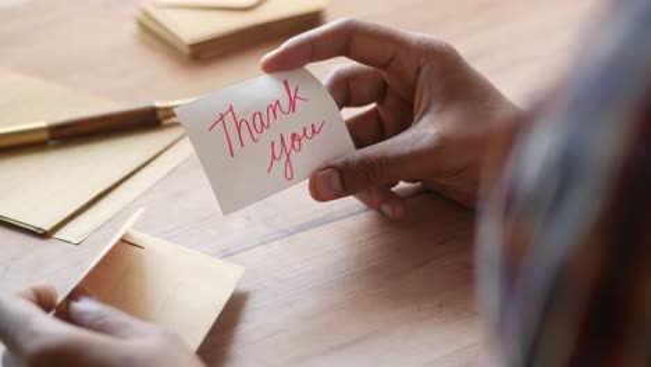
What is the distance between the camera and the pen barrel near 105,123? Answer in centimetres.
Approximately 79.7 cm
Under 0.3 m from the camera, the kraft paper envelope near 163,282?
No
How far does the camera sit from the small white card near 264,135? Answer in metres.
Approximately 0.697 m
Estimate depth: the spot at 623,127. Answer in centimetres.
Approximately 41.9 cm
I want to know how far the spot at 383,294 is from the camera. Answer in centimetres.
Approximately 68.0 cm
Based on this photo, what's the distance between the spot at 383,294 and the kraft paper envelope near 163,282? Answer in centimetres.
Approximately 11.6 cm
